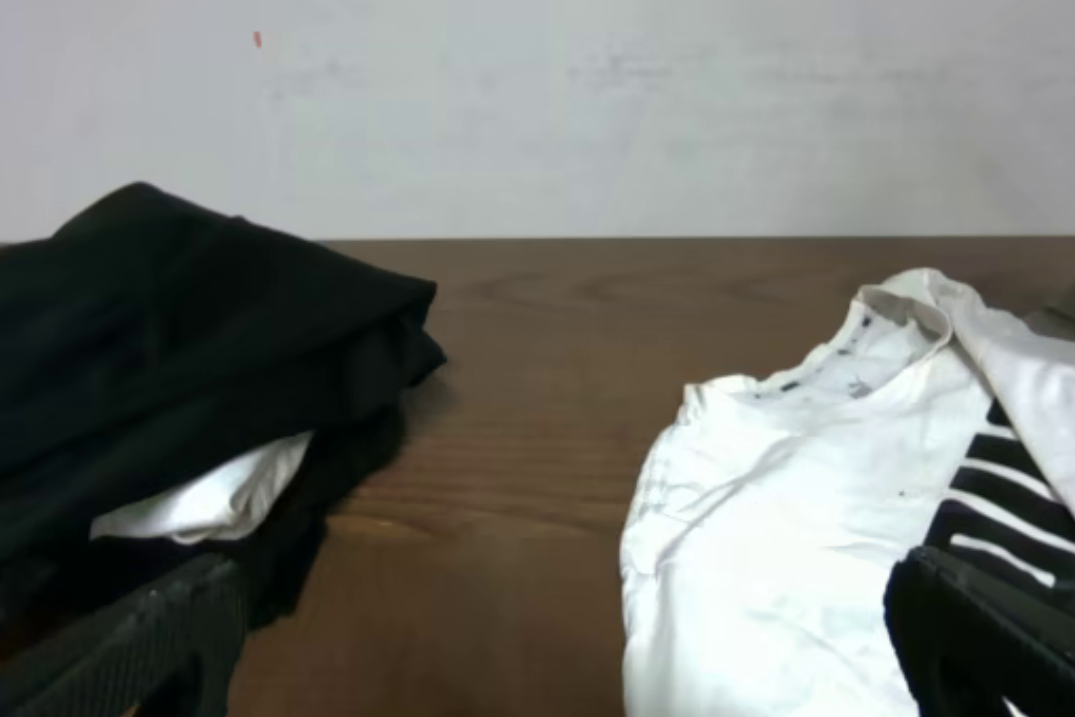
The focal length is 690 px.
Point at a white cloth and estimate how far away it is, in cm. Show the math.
Position in the image: (216, 509)
Edges: (198, 478), (224, 538)
Apparent size = √((224 - 198)² + (538 - 478)²) = 65 px
True size ≈ 2.4 cm
Depth = focal length · true size / apparent size = 690 · 2.4 / 65 = 25.5 cm
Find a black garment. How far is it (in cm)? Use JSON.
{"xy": [116, 351], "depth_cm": 27.1}
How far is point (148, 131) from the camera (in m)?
0.572
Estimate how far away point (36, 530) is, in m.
0.198
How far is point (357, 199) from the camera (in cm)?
60.0
